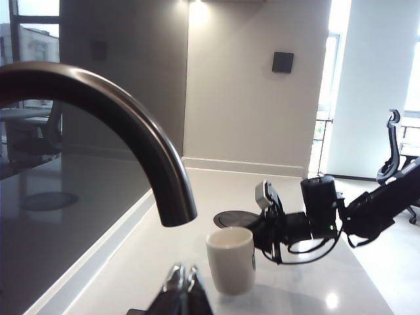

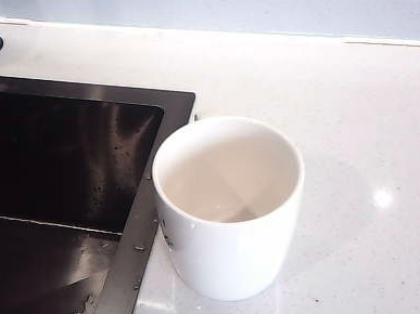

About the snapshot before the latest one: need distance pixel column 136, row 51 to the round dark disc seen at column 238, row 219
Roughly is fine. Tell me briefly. About 55 centimeters apart.
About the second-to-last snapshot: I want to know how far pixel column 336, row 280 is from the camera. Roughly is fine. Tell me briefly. 65 centimeters, roughly.
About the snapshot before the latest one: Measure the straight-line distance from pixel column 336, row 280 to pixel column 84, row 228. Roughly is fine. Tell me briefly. Just about 54 centimeters.
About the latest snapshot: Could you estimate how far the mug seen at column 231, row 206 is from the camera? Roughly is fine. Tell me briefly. 36 centimeters or so.
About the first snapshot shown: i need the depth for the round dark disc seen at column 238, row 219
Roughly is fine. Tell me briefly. Approximately 90 centimeters.
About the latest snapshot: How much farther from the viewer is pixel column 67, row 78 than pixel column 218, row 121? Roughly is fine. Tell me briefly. Just about 18 centimeters.
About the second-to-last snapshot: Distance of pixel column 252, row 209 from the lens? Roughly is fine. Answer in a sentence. The camera is 98 centimeters from pixel column 252, row 209.
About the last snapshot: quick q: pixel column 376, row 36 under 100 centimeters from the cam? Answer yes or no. yes
